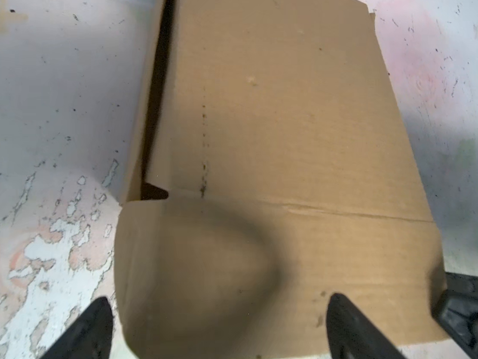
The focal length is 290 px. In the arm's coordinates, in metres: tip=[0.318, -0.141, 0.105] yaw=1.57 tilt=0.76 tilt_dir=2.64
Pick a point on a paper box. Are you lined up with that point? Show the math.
Paper box: pixel (276, 208)
Spot straight below the gripper: (211, 306)
Error right in the image ≈ 0.030 m
Error up in the image ≈ 0.029 m
Image right, in the arm's axes = (cos(yaw), sin(yaw)) = (cos(1.57), sin(1.57)) = (0.001, 1.000)
Image up, in the arm's axes = (-sin(yaw), cos(yaw)) = (-1.000, 0.001)
Move = error right × image right + error up × image up = 0.030 × (0.001, 1.000) + 0.029 × (-1.000, 0.001) = (-0.029, 0.030) m
New position = tip + move = (0.318, -0.141) + (-0.029, 0.030) = (0.289, -0.111) m
Length of the move = √((-0.029)² + 0.030²) = 0.042 m
Lined up (within 0.02 m)? 0.042 ≥ 0.02, so no
